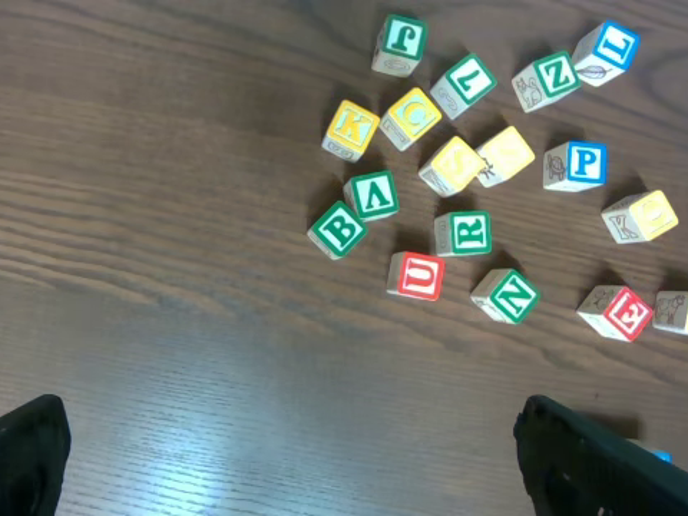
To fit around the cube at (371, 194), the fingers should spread 3.4 centimeters.
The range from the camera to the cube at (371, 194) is 32.9 centimeters.
